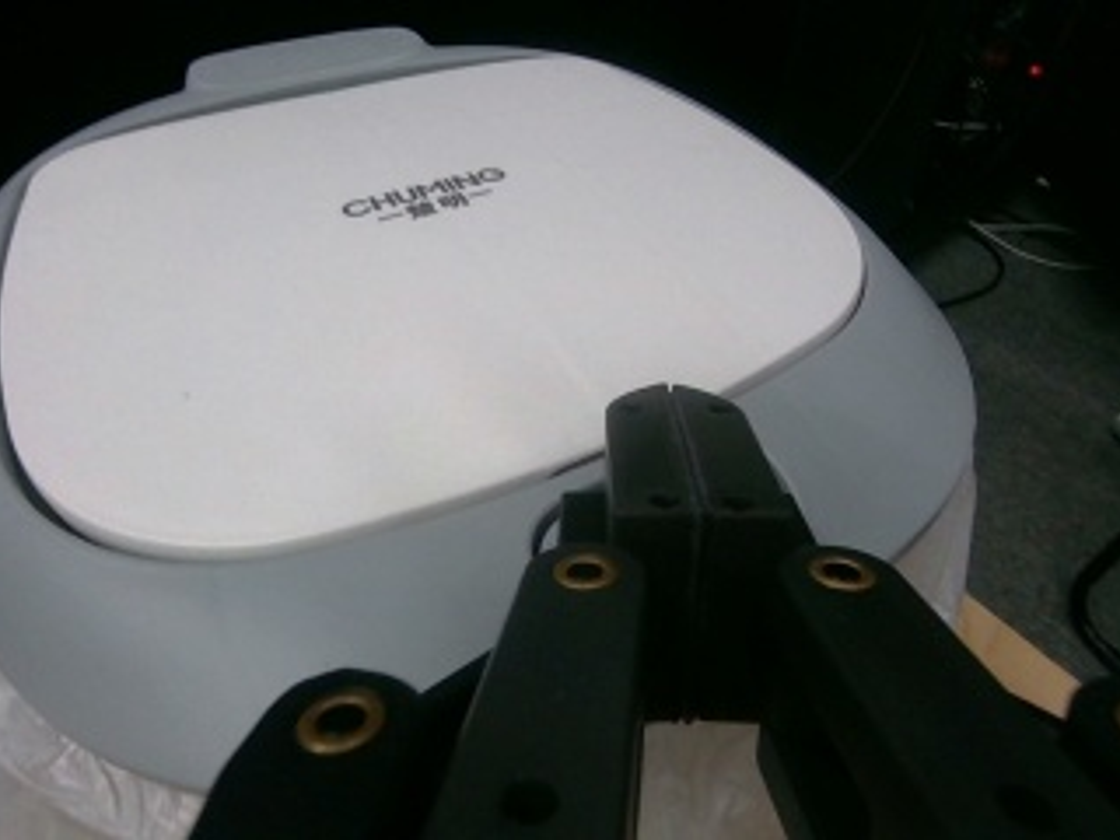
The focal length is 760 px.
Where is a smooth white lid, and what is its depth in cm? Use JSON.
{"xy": [295, 372], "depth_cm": 13.0}
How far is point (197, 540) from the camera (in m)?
0.106
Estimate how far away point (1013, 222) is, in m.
1.764
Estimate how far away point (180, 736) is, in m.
0.094
